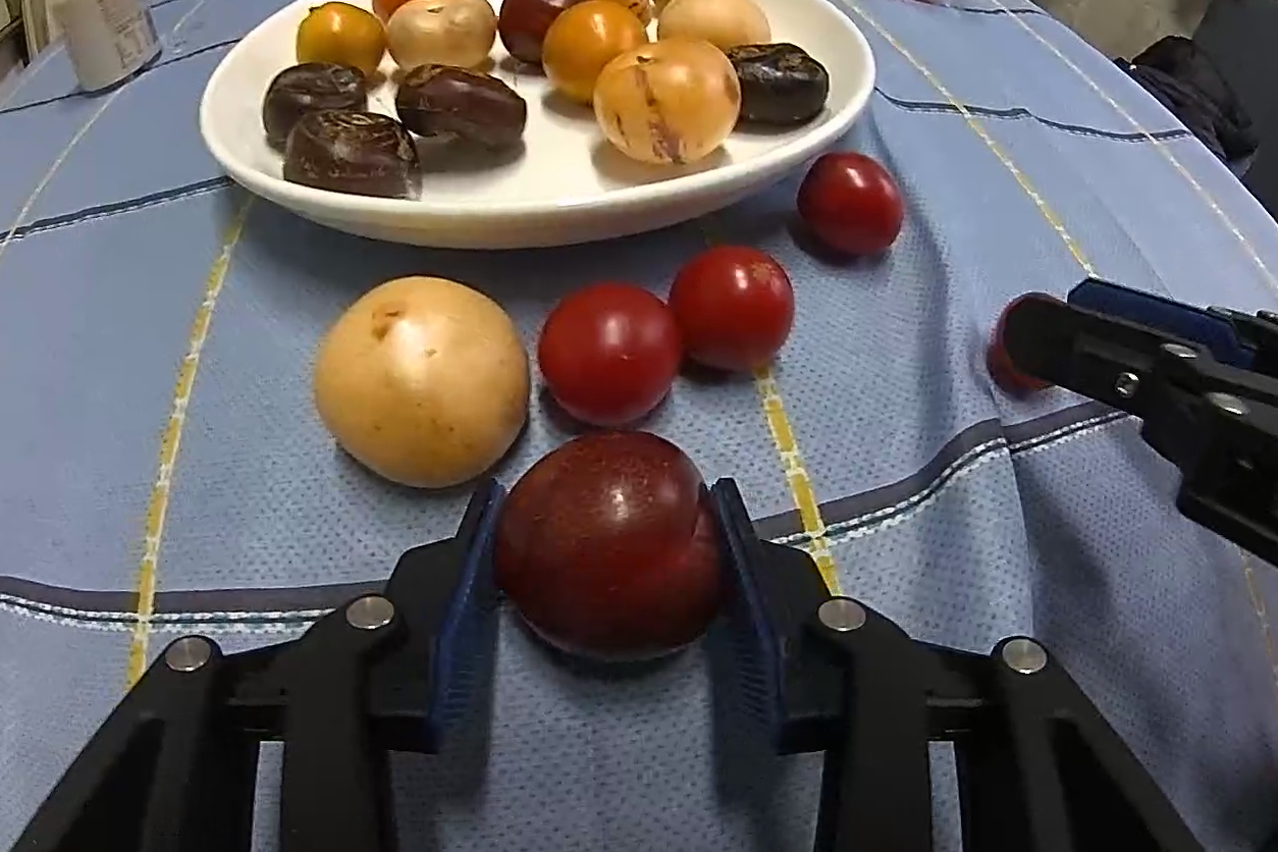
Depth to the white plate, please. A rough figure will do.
14 centimeters.
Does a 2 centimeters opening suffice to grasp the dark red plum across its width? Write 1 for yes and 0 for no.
0
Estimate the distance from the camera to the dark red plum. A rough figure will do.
9 centimeters.
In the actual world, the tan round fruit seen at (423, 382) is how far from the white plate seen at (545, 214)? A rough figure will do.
5 centimeters.
